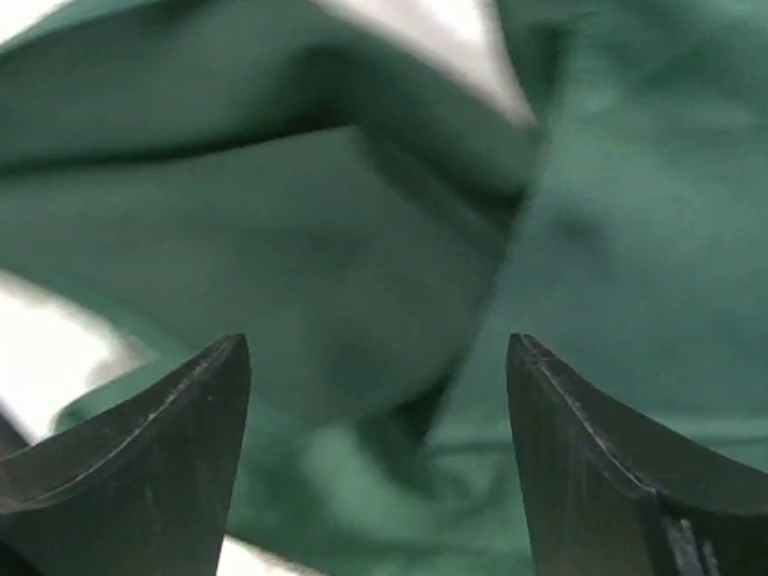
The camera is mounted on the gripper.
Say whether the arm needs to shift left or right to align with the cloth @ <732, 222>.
right
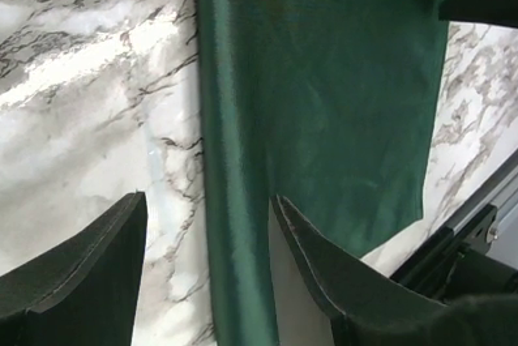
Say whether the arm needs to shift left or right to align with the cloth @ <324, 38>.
right
